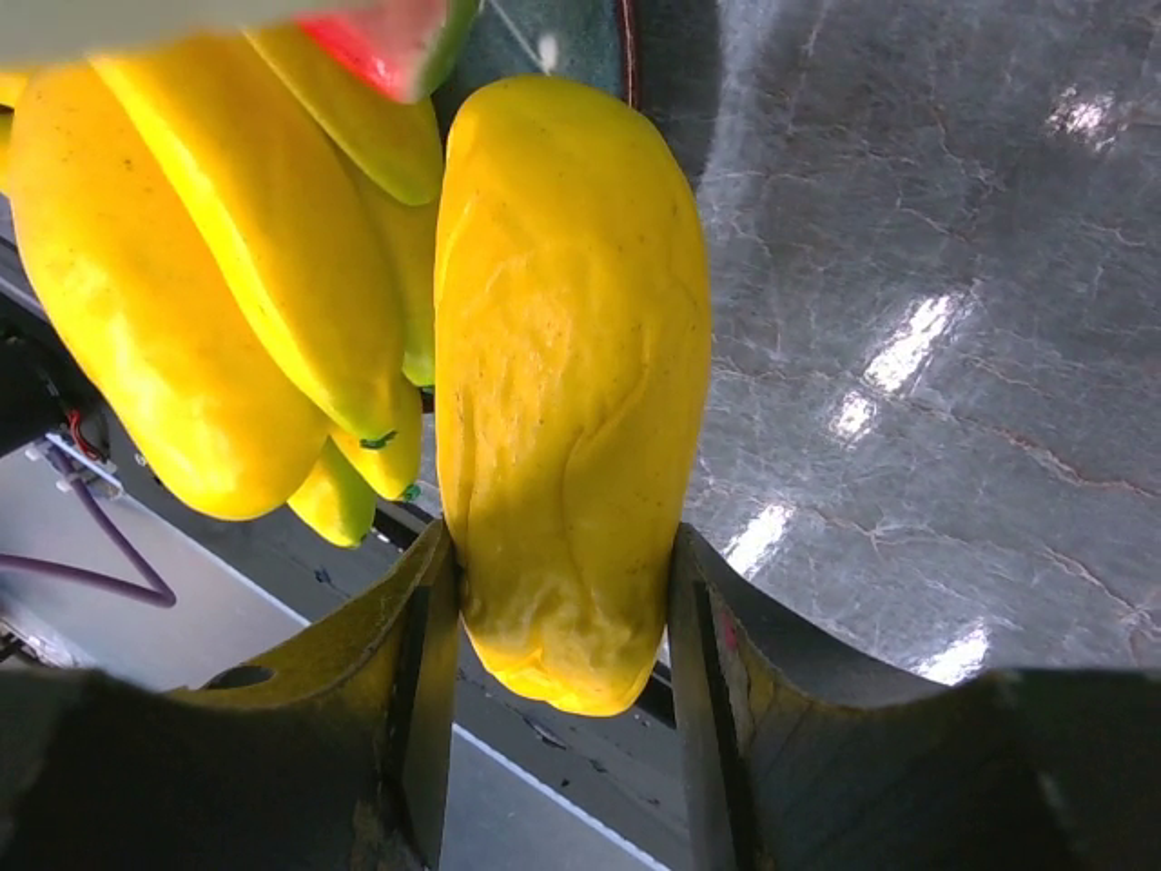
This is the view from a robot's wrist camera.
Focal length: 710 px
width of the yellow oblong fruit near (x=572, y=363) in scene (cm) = 4.5
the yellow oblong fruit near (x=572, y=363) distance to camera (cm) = 10.5
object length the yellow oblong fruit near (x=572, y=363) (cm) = 11.2
